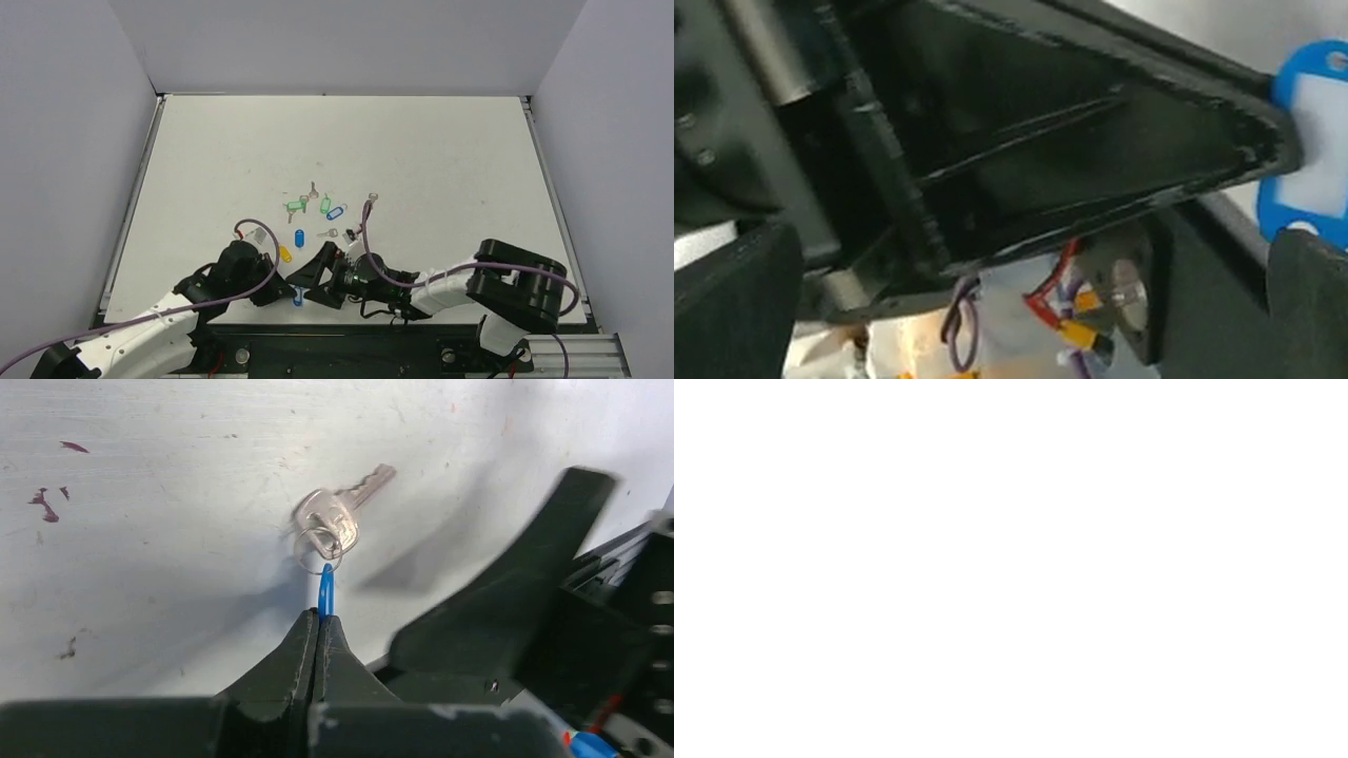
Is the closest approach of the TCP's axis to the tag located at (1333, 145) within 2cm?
No.
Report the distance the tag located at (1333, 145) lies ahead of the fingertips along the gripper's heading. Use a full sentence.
The axial distance from the jaws to the tag located at (1333, 145) is 2.4cm.
